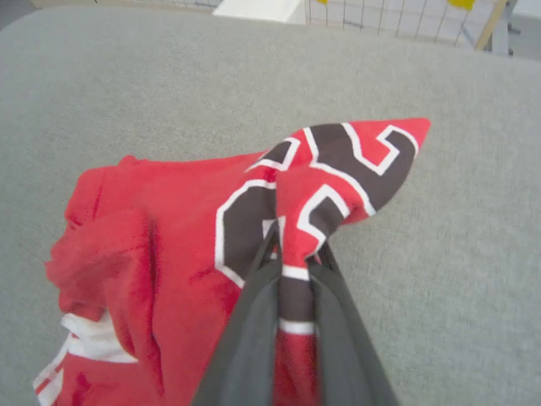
Which is at less depth: the point at (462, 105) or the point at (90, 263)?
Answer:
the point at (90, 263)
Which is closer to the camera if you compare the point at (129, 149) and the point at (162, 80)?
Answer:
the point at (129, 149)
The point at (515, 269) and the point at (462, 105): distance?
Answer:
~14.8 centimeters
how far away is the point at (385, 243) from the camera in this shot
Answer:
~18.3 centimeters
Which is the more faraway one, the point at (515, 269) or the point at (137, 151)?
Answer:
the point at (137, 151)
